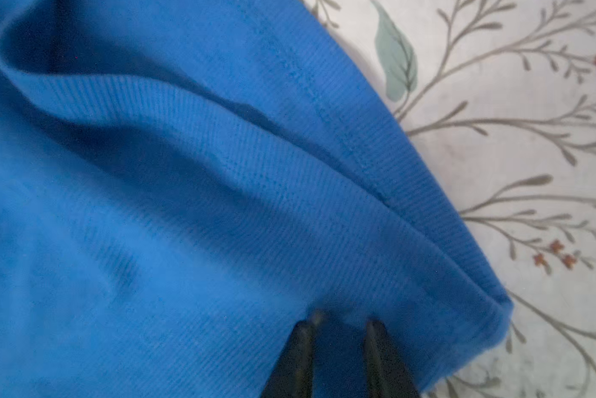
If I want the fingers aimed exactly at the blue cloth at <185, 184>, how do I shift them without going forward? Tell me briefly.
Just 2.1 in to the left and 1.6 in up.
What is the depth gap between the gripper fingertips and the blue cloth at <185, 184>, along the approach direction only? Tell me briefly.
1.0 in along the approach axis.
